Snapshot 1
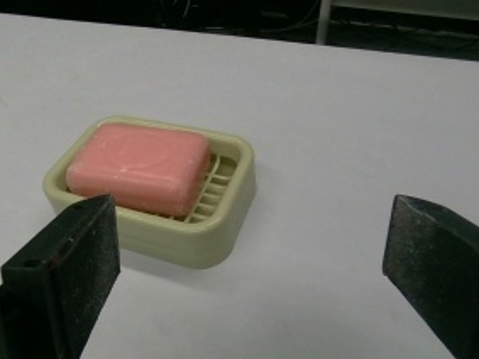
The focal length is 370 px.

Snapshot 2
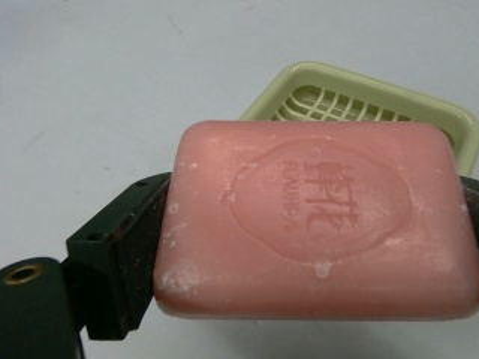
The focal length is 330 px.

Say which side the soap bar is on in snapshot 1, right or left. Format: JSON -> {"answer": "left"}
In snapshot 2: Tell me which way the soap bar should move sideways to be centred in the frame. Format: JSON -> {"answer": "left"}
